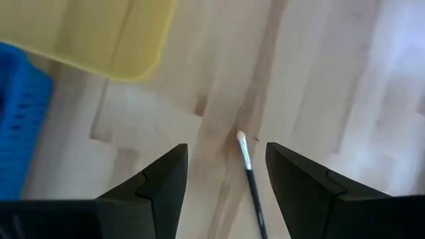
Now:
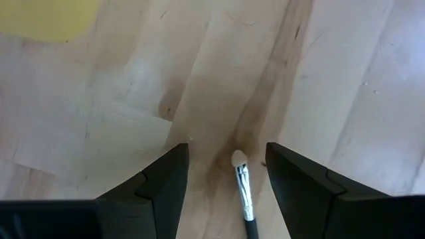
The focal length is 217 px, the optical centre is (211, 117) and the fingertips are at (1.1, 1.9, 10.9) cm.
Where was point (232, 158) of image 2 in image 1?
[237, 135]
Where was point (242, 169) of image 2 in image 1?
[243, 141]
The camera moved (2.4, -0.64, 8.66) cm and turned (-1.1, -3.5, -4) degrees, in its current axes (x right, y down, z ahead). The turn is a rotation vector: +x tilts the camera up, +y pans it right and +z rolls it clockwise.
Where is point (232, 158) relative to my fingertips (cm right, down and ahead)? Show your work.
In image 1: (237, 135)
Lens distortion: small
Corrected for the turn = (237, 135) rotated by (1.1, 3.5, 4) degrees = (249, 133)
Shift in y = 133 - 158 = -25 px
Pixels from centre = 133 - 117 = 16 px
Depth = (focal length * move down - pixels from centre * move ahead) / shift = (217 * (-0.64) - 16 * 8.66) / (-25) = (-138.88 - 138.56) / (-25) = -277.44 / (-25) = 11.1 cm
Right of the camera = (x - centre x) * depth / focal length = (232 - 211) * 11.1 / 217 = 1.1 cm
Down from the camera = (y - centre y) * depth / focal length = (158 - 117) * 11.1 / 217 = 2.1 cm
From the fingertips = (right, down, depth) - fingertips = (1.1, 2.1, 11.1) - (1.1, 1.9, 10.9) = (0.0, 0.2, 0.2) cm
Between the fingers? yes
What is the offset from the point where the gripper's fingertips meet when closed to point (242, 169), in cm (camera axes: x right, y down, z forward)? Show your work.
In image 1: (243, 141)
Lens distortion: small
Corrected for the turn = (243, 141) rotated by (1.1, 3.5, 4) degrees = (255, 140)
Shift in y = 140 - 169 = -29 px
Pixels from centre = 140 - 117 = 23 px
Depth = (focal length * move down - pixels from centre * move ahead) / shift = (217 * (-0.64) - 23 * 8.66) / (-29) = (-138.88 - 199.18) / (-29) = -338.06 / (-29) = 11.7 cm
Right of the camera = (x - centre x) * depth / focal length = (242 - 211) * 11.7 / 217 = 1.7 cm
Down from the camera = (y - centre y) * depth / focal length = (169 - 117) * 11.7 / 217 = 2.8 cm
From the fingertips = (right, down, depth) - fingertips = (1.7, 2.8, 11.7) - (1.1, 1.9, 10.9) = (0.6, 0.9, 0.8) cm
Between the fingers? maybe
